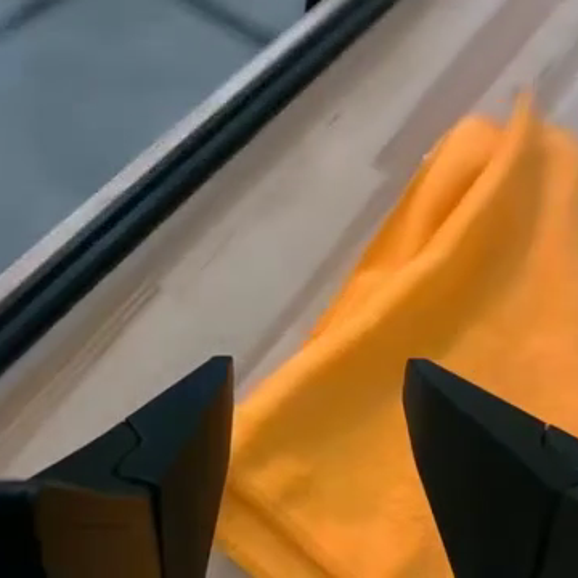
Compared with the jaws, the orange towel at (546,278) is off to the right.
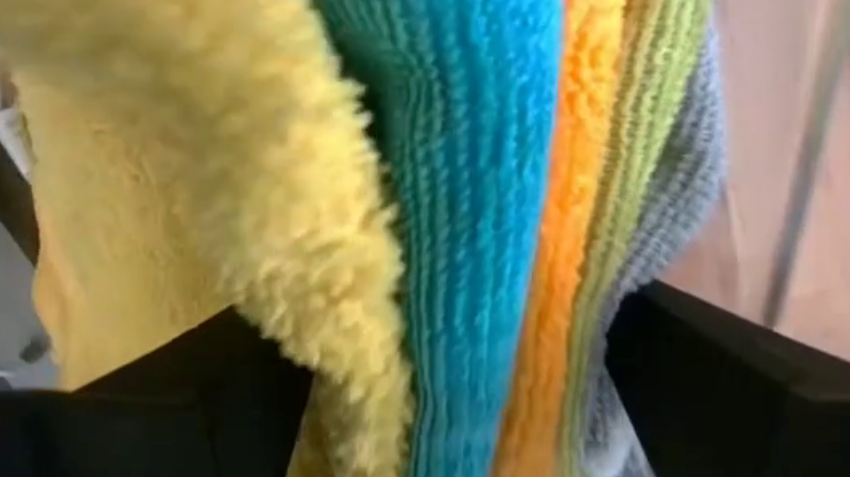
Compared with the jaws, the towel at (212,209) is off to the left.
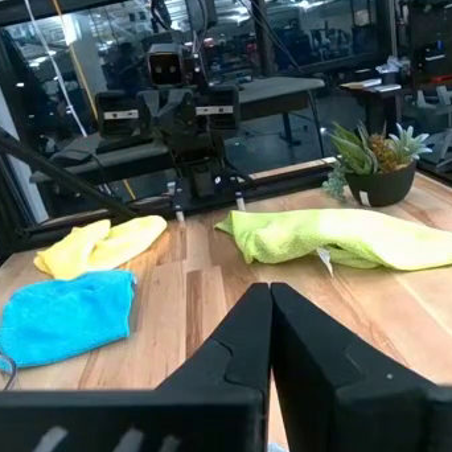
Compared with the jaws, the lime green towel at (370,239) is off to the right.
